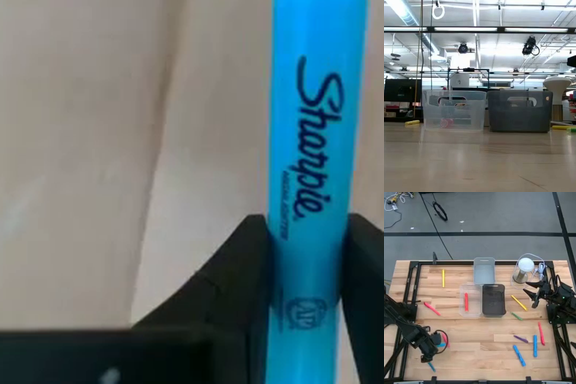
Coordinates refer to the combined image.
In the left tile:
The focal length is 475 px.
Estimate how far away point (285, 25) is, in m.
0.075
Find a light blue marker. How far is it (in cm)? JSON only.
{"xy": [313, 140], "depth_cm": 7.8}
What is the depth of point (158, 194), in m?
0.137
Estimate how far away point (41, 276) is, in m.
0.139
